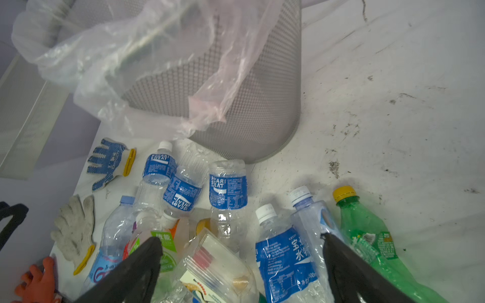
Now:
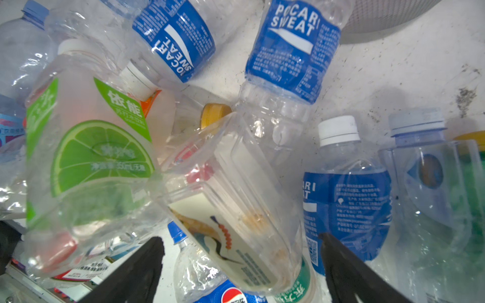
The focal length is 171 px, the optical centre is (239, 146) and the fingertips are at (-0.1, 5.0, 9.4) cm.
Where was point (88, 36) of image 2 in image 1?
[147, 208]
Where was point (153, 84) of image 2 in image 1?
[175, 218]
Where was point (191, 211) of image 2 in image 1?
[186, 279]
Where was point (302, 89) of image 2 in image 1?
[230, 206]
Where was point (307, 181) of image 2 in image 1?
[255, 248]
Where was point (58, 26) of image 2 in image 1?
[136, 209]
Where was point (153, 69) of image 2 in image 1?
[174, 211]
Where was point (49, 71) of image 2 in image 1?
[135, 233]
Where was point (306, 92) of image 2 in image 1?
[232, 206]
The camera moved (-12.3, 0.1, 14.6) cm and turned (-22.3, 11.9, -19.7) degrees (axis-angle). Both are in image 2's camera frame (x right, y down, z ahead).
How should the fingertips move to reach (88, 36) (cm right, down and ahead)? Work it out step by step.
In image 1: (147, 208)
Lens distortion: small, but non-square pixels can throw off triangulation
Estimated depth: about 15.9 cm
Right of the camera: about -14.2 cm
Down from the camera: about -9.6 cm
Offset = (right, down, depth) - fingertips = (-14.2, -9.6, 15.9) - (-0.1, 5.0, 9.4) = (-14.1, -14.6, 6.5) cm
Between the fingers? no
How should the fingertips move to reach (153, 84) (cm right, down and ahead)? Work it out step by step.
In image 1: (175, 218)
Lens distortion: small, but non-square pixels can throw off triangulation
Estimated depth: about 16.7 cm
Right of the camera: about -8.4 cm
Down from the camera: about -5.7 cm
Offset = (right, down, depth) - fingertips = (-8.4, -5.7, 16.7) - (-0.1, 5.0, 9.4) = (-8.3, -10.7, 7.3) cm
Between the fingers? no
